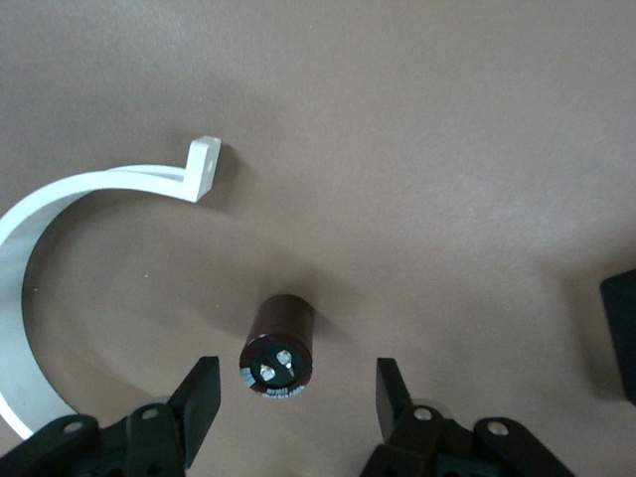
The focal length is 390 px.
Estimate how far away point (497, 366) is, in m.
0.201
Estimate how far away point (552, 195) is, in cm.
18.0
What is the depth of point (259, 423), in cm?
20.9
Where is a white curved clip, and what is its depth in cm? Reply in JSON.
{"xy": [30, 401], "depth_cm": 19.0}
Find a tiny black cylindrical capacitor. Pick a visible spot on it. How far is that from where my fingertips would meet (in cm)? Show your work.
Where the fingertips would meet: pixel (296, 388), depth ≈ 16.4 cm
Tiny black cylindrical capacitor: pixel (276, 363), depth ≈ 14.3 cm
Ahead = object depth − fingertip depth = 14.3 − 16.4 = -2.1 cm
Right of the fingertips ≈ -0.6 cm
Down from the fingertips ≈ -1.7 cm
Straight-line distance = √(ahead² + right² + down²) = √((-2.1)² + (-0.6)² + (-1.7)²) = 2.8 cm
